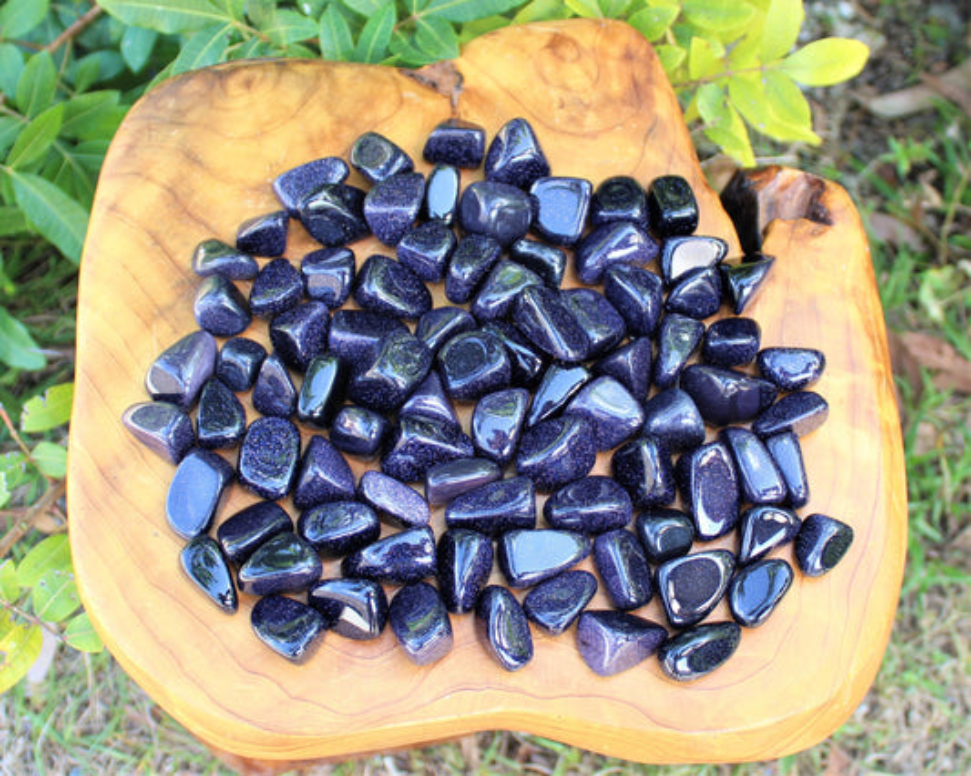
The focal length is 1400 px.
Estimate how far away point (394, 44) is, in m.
0.44
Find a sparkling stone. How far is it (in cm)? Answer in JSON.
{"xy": [725, 394], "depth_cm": 40.7}
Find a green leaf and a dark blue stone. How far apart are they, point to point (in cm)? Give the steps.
Green leaf: pixel (826, 61), depth ≈ 42.2 cm
Dark blue stone: pixel (709, 489), depth ≈ 40.1 cm
Offset in the image plane ≈ 13.3 cm
Depth offset = 42.2 - 40.1 = 2.1 cm
Straight-line distance = √(offset in the image plane² + depth offset²) = √(13.3² + 2.1²) = 13.5 cm
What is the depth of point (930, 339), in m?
0.54
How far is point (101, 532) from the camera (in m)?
0.39
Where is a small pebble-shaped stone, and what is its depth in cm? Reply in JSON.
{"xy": [197, 492], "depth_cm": 39.0}
